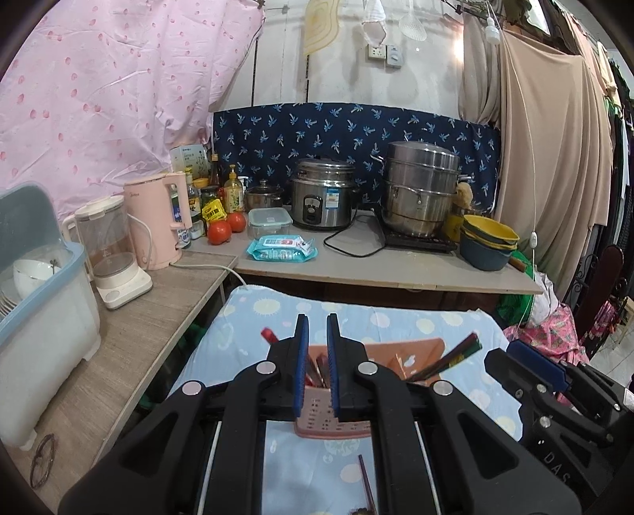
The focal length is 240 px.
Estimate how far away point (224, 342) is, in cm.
42.3
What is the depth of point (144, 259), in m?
0.53
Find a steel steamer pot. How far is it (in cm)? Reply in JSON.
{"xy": [422, 185], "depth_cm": 71.8}
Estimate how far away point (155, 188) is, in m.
0.49
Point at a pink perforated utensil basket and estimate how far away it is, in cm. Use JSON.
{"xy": [337, 430], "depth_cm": 26.7}
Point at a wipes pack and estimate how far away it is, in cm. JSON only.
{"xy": [282, 250], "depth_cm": 69.4}
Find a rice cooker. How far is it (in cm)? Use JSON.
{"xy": [321, 195], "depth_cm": 85.2}
